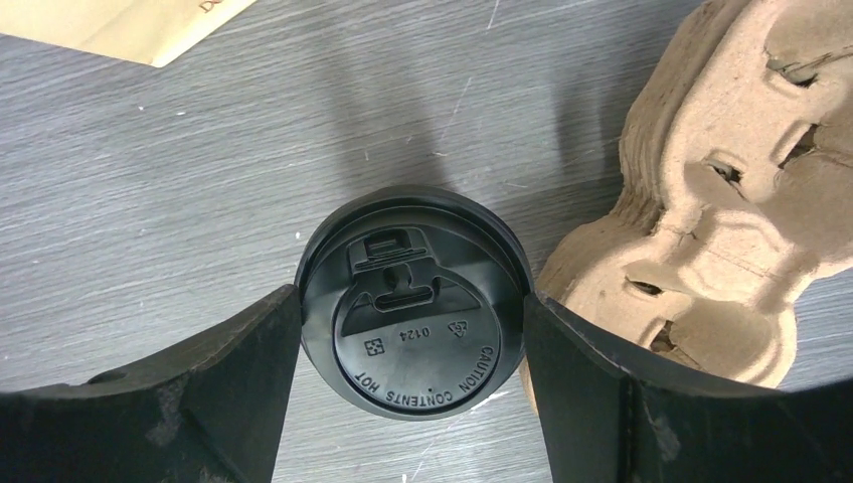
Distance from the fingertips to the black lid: 0.9 cm.
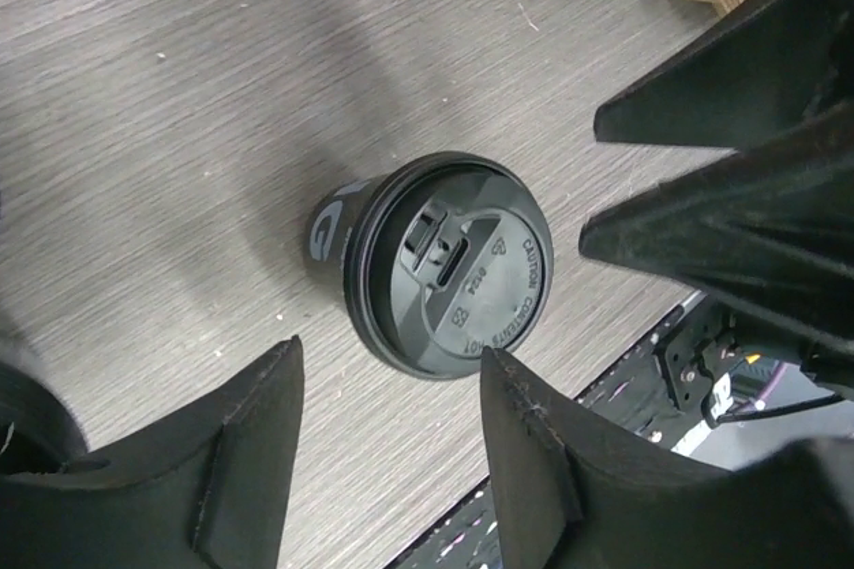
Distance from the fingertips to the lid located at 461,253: 7.9 cm.
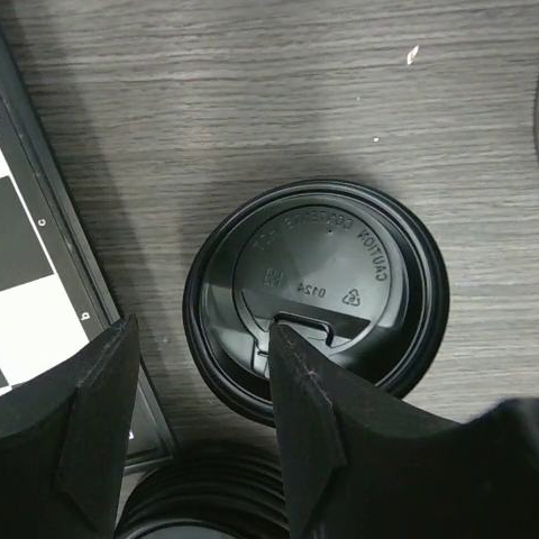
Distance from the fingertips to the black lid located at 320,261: 5.1 cm.
